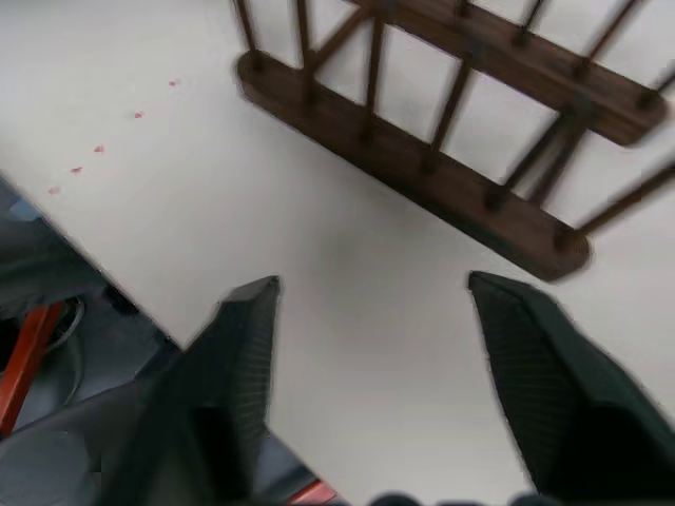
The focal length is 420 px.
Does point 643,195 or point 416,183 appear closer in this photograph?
point 643,195

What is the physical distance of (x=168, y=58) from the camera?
25.3 cm

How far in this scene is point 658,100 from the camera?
0.740 ft

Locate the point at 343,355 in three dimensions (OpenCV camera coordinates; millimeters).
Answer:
(5, 49, 199)

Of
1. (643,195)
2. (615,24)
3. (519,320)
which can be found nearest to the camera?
(519,320)

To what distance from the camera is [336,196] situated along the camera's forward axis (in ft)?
0.738

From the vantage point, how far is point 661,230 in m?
0.219

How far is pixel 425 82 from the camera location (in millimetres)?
251

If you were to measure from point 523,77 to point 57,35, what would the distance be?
28.6 cm

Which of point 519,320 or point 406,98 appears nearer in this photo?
point 519,320

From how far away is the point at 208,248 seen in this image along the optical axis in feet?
0.711

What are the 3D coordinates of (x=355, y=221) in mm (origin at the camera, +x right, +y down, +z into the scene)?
(13, -16, 220)

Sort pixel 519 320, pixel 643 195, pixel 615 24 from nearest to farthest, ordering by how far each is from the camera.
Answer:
1. pixel 519 320
2. pixel 643 195
3. pixel 615 24

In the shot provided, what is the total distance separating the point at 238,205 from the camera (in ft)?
0.735

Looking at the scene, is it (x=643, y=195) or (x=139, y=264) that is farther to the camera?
(x=139, y=264)

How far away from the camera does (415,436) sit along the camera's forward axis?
188 mm

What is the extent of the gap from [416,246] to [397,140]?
5.5 cm

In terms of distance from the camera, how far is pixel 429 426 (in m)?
0.189

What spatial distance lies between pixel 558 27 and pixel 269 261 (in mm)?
234

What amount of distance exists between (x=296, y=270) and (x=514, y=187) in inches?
4.29

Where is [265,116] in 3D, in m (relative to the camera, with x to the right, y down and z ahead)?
(-0.039, -0.079, 0.241)

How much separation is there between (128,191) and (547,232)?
0.715 feet

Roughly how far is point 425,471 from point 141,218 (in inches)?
7.41
